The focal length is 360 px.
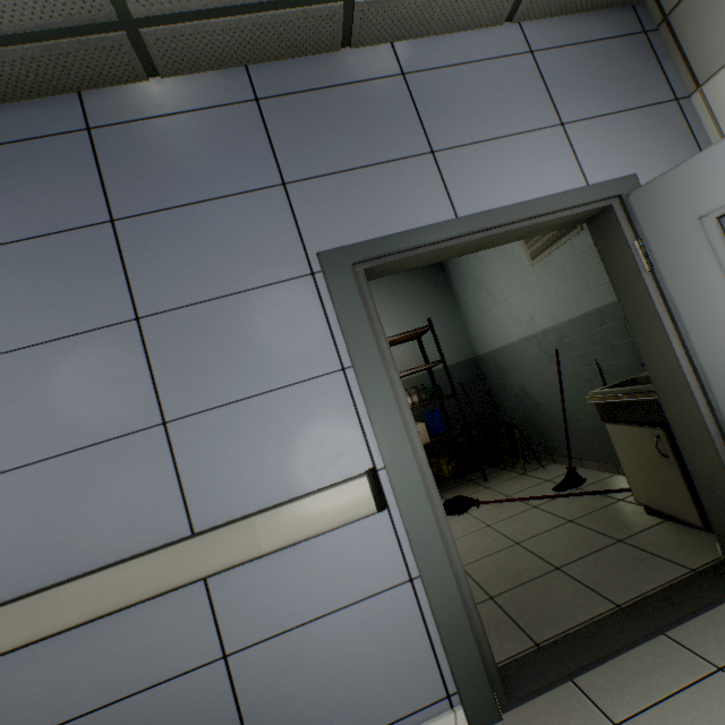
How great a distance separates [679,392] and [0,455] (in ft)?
10.6

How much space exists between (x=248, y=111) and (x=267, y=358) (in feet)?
4.22

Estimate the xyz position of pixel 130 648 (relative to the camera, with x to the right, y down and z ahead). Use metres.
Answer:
(-0.91, 1.13, 1.43)

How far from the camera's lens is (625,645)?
1655mm

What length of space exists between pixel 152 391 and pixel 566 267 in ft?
11.8

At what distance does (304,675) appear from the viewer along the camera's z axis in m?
1.49

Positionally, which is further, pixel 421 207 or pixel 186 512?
pixel 421 207

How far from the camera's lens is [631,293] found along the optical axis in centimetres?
206

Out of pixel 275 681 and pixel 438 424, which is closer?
pixel 275 681

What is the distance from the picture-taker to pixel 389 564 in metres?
1.60

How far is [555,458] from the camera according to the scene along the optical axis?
4.52 m

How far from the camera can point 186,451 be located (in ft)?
5.15

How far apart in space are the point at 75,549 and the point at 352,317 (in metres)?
1.50

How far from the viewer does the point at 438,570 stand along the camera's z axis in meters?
1.59

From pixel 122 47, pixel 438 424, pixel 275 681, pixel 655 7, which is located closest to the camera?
pixel 275 681

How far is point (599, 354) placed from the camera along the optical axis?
341cm

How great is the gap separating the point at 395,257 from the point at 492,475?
13.2ft

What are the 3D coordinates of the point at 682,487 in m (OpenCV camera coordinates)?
(1.96, 0.77, 2.22)

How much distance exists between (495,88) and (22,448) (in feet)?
9.63

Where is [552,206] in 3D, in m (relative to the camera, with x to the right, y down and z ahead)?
(1.02, -0.84, 1.95)

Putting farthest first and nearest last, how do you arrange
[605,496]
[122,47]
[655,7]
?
[605,496] → [655,7] → [122,47]

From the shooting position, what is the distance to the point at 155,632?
1.45 metres

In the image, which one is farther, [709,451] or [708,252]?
[709,451]
